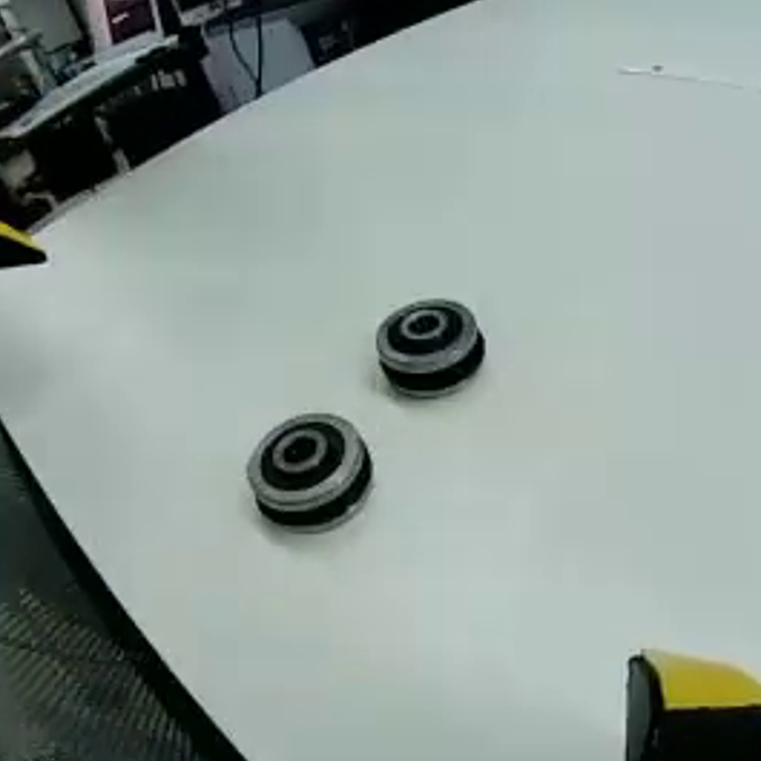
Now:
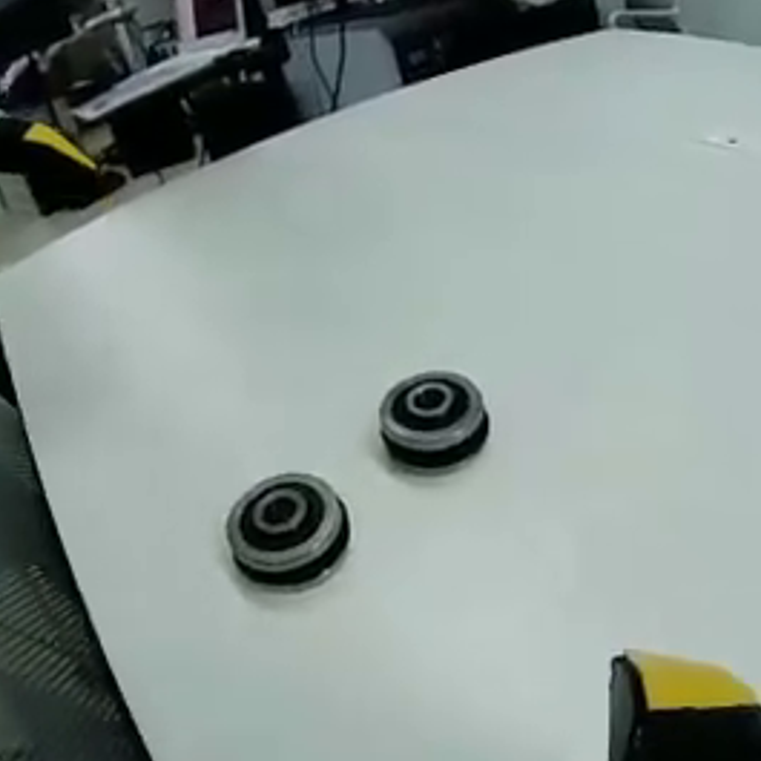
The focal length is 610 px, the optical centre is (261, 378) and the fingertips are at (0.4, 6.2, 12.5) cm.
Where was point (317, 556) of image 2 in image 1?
[341, 492]
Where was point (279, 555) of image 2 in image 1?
[304, 494]
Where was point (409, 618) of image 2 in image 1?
[428, 552]
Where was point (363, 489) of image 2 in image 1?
[370, 420]
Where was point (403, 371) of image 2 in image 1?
[393, 307]
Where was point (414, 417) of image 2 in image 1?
[411, 342]
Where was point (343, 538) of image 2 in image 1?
[365, 471]
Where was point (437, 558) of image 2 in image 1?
[448, 486]
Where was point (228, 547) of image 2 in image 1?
[251, 492]
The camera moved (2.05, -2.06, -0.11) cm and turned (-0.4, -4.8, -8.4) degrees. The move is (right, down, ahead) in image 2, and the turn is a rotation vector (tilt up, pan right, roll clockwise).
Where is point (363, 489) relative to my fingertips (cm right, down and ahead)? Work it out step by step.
In image 1: (370, 420)
Lens distortion: small
Corrected for the turn = (370, 420) rotated by (0.4, 4.8, 8.4) degrees = (416, 436)
Parallax in x = 416 − 363 = 53 px
Pixels from centre = 416 − 261 = 155 px
Depth = (focal length × move right − pixels from centre × move ahead) / parallax = (610 × 2.05 − 155 × (-0.11)) / 53 = (1250.5 − (-17.05)) / 53 = 1267.55 / 53 = 23.9 cm
Right of the camera ≈ 4.1 cm
Down from the camera ≈ 4.5 cm
Offset = (right, down, depth) − fingertips = (4.1, 4.5, 23.9) − (0.4, 6.2, 12.5) = (3.7, -1.7, 11.4) cm
Would closing now pinch that exact spot? no
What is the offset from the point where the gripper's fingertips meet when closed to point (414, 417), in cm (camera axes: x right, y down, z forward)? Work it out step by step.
In image 1: (411, 342)
Lens distortion: small
Corrected for the turn = (411, 342) rotated by (0.4, 4.8, 8.4) degrees = (470, 363)
Parallax in x = 470 − 414 = 56 px
Pixels from centre = 470 − 261 = 209 px
Depth = (focal length × move right − pixels from centre × move ahead) / parallax = (610 × 2.05 − 209 × (-0.11)) / 56 = (1250.5 − (-22.99)) / 56 = 1273.49 / 56 = 22.7 cm
Right of the camera = (x − centre x) × depth / focal length = (414 − 261) × 22.7 / 610 = 5.7 cm
Down from the camera = (y − centre y) × depth / focal length = (417 − 378) × 22.7 / 610 = 1.5 cm
Offset = (right, down, depth) − fingertips = (5.7, 1.5, 22.7) − (0.4, 6.2, 12.5) = (5.3, -4.7, 10.2) cm
Would closing now pinch that exact spot? no
